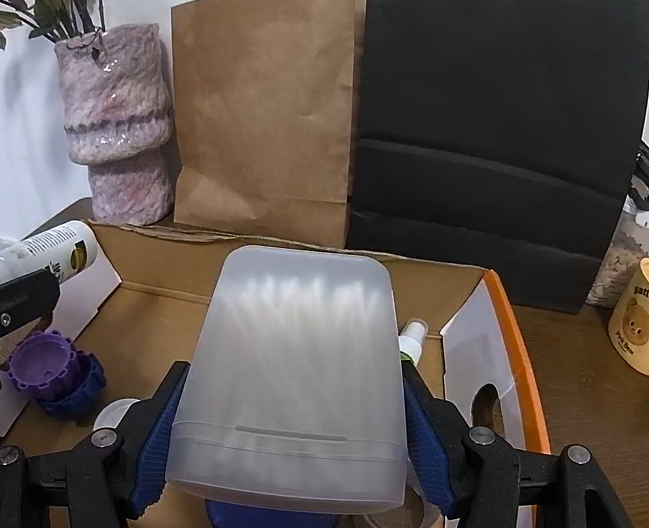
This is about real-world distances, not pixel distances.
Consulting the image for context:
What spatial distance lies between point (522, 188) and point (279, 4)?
26.6 cm

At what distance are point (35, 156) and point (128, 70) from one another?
380mm

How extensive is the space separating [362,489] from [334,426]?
0.059ft

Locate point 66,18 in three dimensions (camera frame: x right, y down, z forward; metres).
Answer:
(-0.261, -0.262, 0.235)

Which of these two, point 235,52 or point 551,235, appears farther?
point 235,52

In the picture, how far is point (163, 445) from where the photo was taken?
74 millimetres

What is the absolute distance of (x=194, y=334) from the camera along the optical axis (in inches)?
10.04

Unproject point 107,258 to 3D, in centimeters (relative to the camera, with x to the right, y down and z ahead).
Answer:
(-19.2, -0.6, 27.6)

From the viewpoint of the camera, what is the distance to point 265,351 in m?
0.098

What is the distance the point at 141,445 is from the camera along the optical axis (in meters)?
0.066

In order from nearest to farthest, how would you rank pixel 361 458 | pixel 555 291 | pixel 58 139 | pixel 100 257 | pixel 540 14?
1. pixel 361 458
2. pixel 540 14
3. pixel 100 257
4. pixel 555 291
5. pixel 58 139

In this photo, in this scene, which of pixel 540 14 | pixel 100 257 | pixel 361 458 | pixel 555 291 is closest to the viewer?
pixel 361 458

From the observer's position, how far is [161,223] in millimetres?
400

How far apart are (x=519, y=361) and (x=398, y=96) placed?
0.201m

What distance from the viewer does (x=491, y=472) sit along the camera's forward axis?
2.40 inches

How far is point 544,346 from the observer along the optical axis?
26.6 centimetres

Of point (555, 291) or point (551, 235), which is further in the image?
point (555, 291)

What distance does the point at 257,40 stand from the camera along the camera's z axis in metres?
0.286

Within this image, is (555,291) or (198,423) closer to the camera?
(198,423)

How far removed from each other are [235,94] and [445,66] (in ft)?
0.651

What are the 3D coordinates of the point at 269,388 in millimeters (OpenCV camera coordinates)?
(-14, 33, 90)

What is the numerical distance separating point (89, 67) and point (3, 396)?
30.4 cm

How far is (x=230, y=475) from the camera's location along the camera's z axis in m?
0.070
